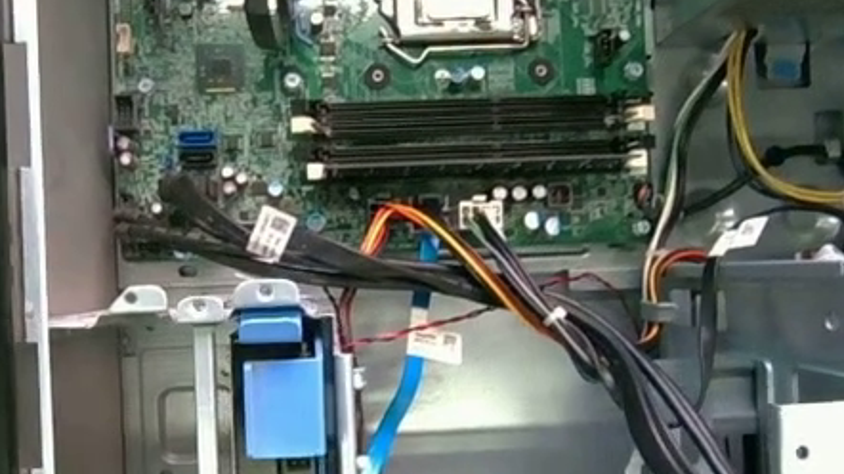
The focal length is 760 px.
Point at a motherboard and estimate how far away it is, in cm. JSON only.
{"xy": [375, 6], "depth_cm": 34.3}
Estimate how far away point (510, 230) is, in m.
0.342
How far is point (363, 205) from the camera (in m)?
0.341
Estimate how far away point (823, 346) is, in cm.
23.1
